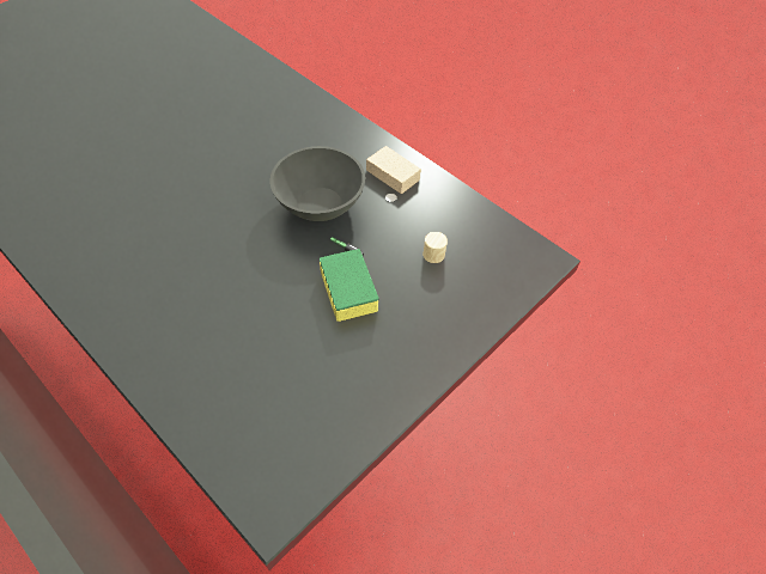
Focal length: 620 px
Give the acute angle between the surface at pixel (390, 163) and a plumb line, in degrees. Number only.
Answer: 90
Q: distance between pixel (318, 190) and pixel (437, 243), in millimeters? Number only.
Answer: 233
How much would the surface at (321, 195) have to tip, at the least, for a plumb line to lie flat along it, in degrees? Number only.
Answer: 90
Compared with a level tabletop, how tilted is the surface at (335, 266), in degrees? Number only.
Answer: 0
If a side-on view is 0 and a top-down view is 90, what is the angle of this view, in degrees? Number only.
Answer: 54
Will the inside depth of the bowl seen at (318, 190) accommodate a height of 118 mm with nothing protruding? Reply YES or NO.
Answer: NO
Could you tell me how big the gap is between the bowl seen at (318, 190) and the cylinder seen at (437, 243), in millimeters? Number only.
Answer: 120
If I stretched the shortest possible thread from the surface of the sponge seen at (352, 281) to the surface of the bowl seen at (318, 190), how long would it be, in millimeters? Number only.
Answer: 64
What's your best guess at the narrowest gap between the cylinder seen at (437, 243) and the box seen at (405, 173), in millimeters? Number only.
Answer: 120
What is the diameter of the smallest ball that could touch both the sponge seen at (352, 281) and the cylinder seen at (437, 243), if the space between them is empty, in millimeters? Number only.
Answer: 96
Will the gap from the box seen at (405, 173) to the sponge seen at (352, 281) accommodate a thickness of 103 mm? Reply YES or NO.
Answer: YES
